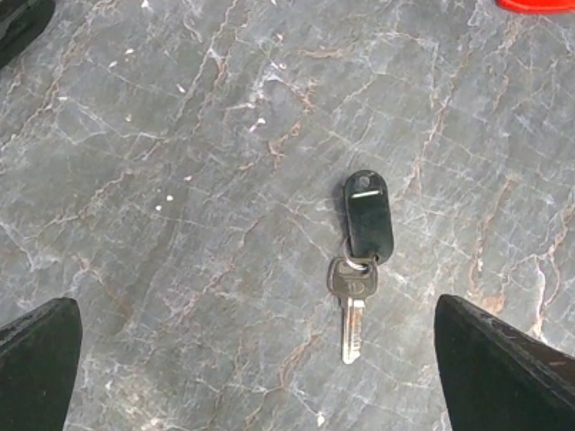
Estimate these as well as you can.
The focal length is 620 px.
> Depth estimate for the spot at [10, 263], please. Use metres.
~0.289m
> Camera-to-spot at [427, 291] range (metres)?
~0.318m
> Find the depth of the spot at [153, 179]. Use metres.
~0.304m
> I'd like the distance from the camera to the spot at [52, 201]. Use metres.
~0.296m
